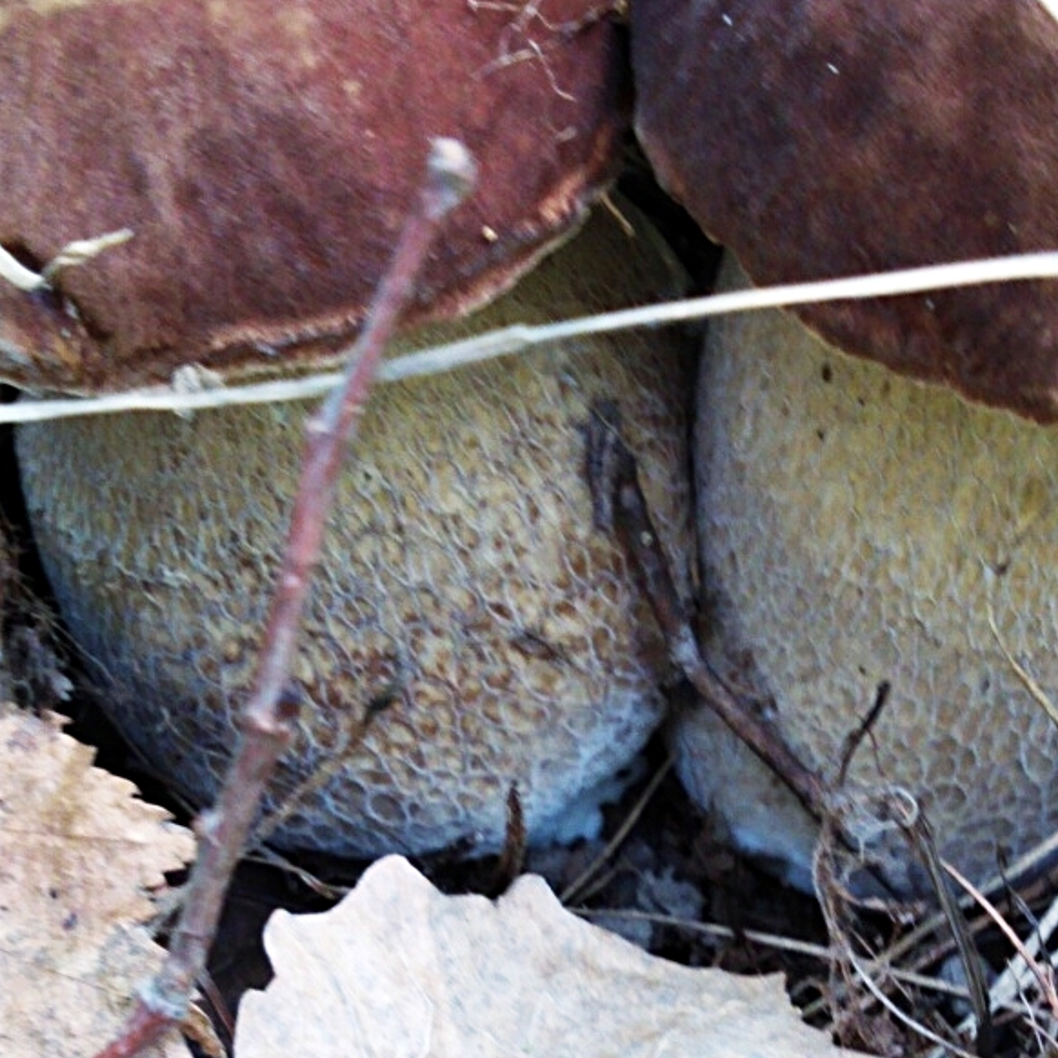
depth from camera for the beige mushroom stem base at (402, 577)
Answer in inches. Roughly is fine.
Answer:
Approx. 11in
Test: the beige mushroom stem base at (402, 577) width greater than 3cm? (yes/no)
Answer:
Yes
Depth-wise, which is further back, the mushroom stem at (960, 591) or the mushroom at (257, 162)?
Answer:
The mushroom stem
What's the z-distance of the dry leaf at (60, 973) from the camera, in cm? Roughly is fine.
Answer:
Approx. 24cm
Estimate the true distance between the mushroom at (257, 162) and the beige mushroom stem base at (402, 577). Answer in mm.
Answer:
Approx. 59mm
